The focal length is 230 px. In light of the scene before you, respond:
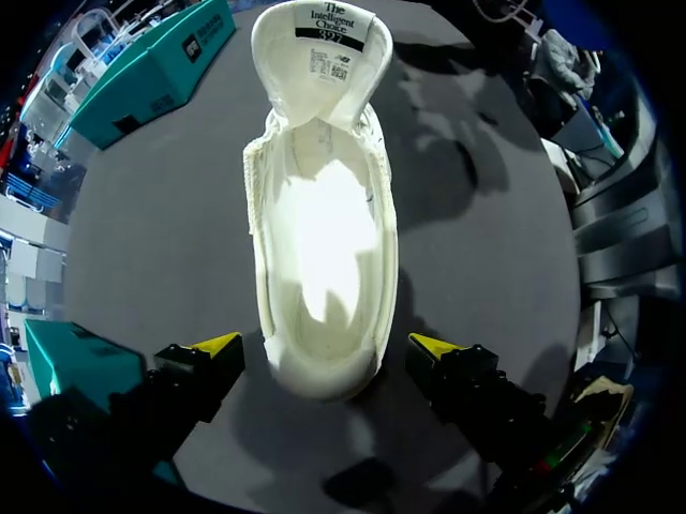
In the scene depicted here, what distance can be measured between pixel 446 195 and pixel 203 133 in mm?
322

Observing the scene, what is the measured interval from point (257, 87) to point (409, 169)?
0.257 m

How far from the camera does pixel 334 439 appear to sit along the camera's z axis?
171 millimetres

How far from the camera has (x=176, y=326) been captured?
19.8 centimetres

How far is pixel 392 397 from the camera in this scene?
0.583 feet

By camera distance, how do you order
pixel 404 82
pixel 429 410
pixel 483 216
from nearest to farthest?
pixel 429 410
pixel 483 216
pixel 404 82

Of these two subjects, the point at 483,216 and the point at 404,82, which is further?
the point at 404,82

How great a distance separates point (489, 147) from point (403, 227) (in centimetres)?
18.4

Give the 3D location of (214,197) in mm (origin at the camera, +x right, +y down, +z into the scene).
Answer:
(-132, -64, 223)

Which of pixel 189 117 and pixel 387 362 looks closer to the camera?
pixel 387 362

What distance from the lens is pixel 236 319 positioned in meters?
0.198

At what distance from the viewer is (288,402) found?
181 mm

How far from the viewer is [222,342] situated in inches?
3.71

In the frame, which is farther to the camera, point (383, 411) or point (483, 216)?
point (483, 216)

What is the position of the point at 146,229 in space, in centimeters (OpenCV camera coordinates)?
(-24.6, -3.4, 22.2)

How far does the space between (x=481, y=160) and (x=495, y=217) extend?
3.07 inches

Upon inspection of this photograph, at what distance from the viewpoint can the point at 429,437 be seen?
0.165m

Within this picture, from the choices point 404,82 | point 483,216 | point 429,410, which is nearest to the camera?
point 429,410

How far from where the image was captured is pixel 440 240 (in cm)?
20.4

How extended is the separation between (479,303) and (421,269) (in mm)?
74

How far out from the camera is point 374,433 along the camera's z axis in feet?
0.560

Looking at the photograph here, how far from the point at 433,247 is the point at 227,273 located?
0.201 m

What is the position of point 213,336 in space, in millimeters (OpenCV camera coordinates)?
(-120, 82, 195)
